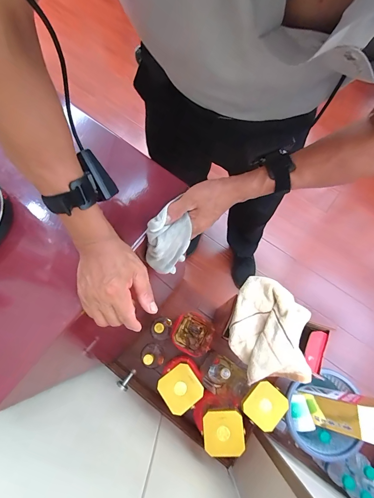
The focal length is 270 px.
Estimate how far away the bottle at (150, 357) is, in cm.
96.7
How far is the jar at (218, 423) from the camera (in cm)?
89.6
